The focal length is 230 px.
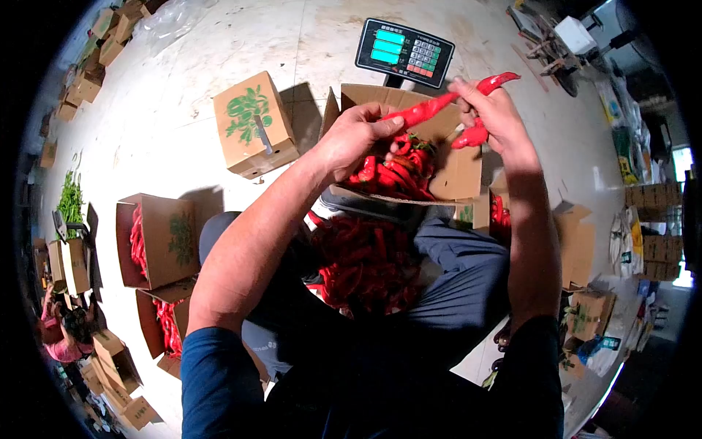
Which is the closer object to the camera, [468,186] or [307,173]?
[307,173]

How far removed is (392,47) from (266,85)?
39.7 centimetres

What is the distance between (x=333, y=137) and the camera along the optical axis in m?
0.251

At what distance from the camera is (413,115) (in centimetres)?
28.0

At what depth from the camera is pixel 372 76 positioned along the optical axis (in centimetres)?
74.6

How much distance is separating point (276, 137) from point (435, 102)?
0.460m

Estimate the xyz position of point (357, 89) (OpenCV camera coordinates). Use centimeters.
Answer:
(0.0, -26.6, 39.6)

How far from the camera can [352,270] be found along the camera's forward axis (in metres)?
0.669

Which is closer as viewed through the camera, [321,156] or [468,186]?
[321,156]

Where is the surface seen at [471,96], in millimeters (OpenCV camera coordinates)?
(151, -167, 235)

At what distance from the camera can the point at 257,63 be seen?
74.1 centimetres

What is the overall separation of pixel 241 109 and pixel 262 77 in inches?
5.02

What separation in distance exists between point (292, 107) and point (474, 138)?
73.7cm

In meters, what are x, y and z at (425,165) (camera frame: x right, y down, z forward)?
(0.186, -0.154, 0.582)

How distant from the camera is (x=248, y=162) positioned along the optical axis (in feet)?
1.950

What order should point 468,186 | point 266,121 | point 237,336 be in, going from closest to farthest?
1. point 237,336
2. point 468,186
3. point 266,121

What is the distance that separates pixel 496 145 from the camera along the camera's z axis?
0.836 ft

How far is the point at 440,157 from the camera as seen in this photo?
55.2cm

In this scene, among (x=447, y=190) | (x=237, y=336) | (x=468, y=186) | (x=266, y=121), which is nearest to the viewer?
(x=237, y=336)

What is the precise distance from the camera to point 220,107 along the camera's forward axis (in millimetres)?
556

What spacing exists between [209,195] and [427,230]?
0.788 metres

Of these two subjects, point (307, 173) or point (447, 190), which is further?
point (447, 190)

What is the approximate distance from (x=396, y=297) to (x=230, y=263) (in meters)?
0.588
